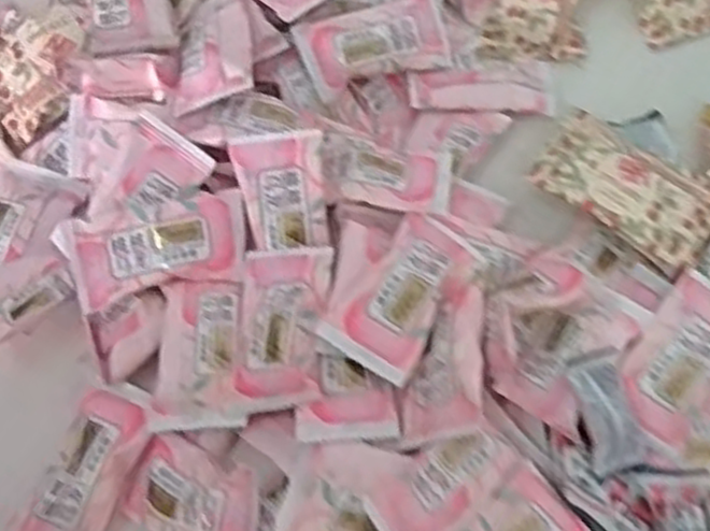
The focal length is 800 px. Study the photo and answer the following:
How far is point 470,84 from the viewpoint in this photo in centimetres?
39.5

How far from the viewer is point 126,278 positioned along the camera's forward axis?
1.125 feet

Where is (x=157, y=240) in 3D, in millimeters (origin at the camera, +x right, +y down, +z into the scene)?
(-85, -11, 347)

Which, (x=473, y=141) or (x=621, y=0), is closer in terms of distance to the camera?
(x=473, y=141)

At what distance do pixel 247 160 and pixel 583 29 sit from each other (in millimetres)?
202

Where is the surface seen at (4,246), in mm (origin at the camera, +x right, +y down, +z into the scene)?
(-158, -9, 368)

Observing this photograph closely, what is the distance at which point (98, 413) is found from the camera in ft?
1.126

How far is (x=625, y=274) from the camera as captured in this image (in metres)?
0.359

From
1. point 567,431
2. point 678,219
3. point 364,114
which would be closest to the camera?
point 567,431

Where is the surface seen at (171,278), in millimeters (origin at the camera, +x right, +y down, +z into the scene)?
(-79, 6, 351)

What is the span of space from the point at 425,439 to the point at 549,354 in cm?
6.3

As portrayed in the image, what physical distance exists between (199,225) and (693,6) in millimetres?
286

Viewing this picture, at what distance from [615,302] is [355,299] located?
0.369ft

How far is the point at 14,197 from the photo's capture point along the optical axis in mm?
374

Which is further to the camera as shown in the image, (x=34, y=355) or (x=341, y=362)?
(x=34, y=355)

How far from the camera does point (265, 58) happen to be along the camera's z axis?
1.304 ft

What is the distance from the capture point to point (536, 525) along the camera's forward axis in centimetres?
29.1

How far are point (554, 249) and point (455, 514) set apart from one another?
0.426 ft

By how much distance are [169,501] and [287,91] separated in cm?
19.4

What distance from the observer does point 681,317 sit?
1.108 feet

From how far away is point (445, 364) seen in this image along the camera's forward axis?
0.321m

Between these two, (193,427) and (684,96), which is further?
(684,96)

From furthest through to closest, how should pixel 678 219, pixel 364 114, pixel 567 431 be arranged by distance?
1. pixel 364 114
2. pixel 678 219
3. pixel 567 431
